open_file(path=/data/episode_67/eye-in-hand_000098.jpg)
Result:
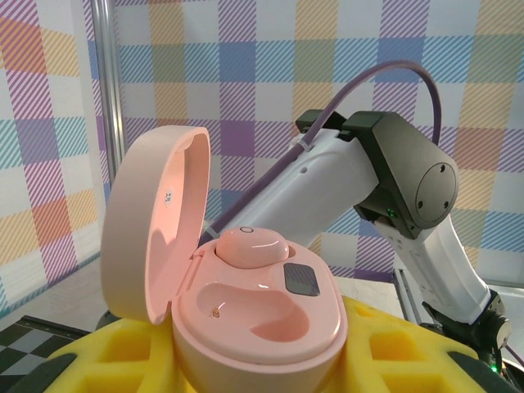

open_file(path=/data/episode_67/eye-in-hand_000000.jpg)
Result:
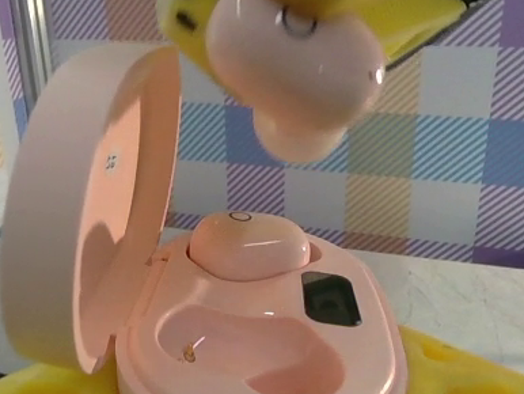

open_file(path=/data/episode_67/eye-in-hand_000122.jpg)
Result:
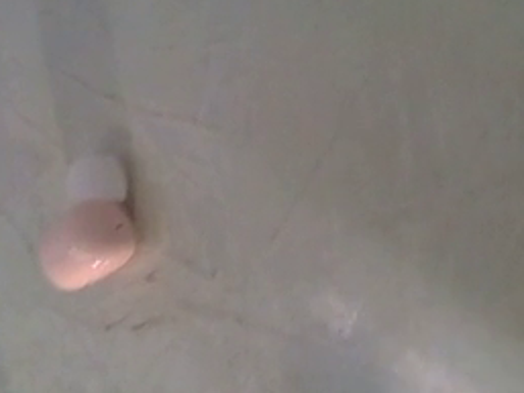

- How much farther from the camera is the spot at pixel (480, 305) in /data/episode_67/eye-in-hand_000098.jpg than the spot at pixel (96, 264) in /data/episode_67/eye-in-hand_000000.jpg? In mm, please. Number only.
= 299
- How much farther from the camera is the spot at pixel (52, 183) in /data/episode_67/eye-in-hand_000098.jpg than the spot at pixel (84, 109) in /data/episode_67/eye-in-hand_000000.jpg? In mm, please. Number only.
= 637
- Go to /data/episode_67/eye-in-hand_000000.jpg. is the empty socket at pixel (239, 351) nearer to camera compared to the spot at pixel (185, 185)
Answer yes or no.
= Yes
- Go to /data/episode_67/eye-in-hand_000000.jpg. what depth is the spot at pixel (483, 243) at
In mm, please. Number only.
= 719
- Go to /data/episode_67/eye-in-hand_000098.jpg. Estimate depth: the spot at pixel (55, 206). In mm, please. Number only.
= 707
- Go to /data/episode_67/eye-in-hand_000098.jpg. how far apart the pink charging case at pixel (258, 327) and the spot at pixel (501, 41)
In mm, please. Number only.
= 788
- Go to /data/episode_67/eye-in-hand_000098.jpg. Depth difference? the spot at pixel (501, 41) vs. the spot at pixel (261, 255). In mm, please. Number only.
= 524
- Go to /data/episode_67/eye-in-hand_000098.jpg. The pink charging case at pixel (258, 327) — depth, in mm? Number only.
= 68
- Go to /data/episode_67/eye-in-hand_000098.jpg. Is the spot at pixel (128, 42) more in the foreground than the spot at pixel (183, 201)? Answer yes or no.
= No
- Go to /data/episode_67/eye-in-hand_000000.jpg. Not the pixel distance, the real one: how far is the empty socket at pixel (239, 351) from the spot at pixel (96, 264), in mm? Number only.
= 25
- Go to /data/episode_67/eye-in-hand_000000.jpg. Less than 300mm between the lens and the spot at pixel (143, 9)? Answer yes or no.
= No
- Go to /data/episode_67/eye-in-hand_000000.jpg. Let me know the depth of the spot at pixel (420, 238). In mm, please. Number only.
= 741
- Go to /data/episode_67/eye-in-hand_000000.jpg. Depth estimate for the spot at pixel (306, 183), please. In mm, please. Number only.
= 759
